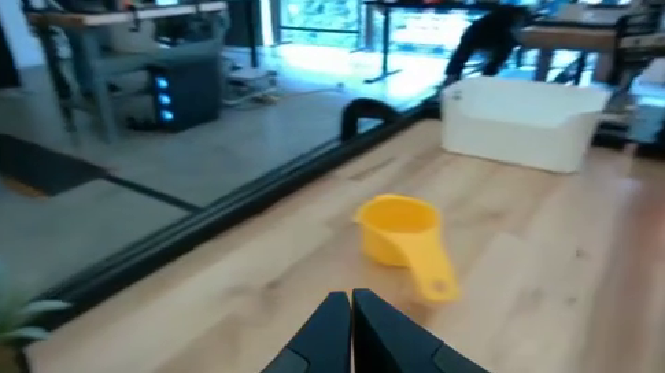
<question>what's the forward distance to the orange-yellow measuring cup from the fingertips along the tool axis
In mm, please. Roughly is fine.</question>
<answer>around 308 mm</answer>
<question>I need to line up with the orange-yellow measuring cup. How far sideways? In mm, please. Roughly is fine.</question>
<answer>right: 77 mm</answer>
